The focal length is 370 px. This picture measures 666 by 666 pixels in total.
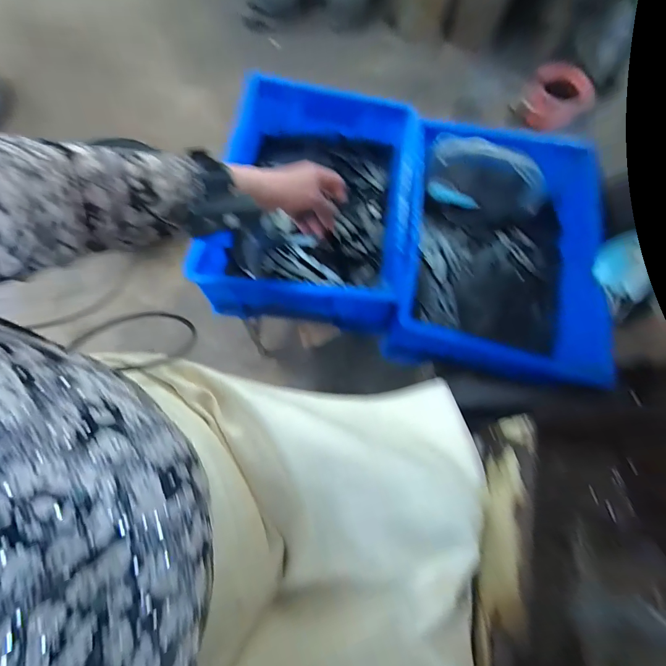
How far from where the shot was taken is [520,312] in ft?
1.976

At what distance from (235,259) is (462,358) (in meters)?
0.383

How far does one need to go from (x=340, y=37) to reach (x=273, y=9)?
344 millimetres

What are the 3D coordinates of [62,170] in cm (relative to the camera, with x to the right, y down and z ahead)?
(-20.2, -12.1, 27.4)

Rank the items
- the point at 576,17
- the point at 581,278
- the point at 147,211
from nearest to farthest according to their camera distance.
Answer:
the point at 147,211, the point at 581,278, the point at 576,17

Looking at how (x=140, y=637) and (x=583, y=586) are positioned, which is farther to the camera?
(x=583, y=586)

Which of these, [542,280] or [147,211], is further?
[542,280]

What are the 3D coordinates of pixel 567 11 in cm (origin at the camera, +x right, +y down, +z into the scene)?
(100.9, -138.3, 157.9)

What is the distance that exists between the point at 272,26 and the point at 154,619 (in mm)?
2366

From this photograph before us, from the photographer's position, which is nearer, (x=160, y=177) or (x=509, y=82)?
(x=160, y=177)

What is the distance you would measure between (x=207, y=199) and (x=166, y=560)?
31.7 centimetres

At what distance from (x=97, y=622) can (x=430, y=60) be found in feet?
7.322

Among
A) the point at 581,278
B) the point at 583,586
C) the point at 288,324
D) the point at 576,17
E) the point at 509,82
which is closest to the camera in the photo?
the point at 583,586

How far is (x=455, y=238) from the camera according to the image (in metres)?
0.662

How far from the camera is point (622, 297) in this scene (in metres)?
0.523

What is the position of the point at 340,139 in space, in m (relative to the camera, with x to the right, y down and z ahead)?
(0.014, -0.386, 0.731)

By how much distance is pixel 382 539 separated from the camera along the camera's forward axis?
0.398 m

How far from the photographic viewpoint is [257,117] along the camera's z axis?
2.325 feet

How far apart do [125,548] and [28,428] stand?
0.205ft

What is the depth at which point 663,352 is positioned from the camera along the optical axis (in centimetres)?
45.8

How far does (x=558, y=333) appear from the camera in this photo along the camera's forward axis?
1.852 ft

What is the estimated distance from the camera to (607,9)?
151.7 cm

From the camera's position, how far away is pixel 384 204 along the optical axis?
652 mm
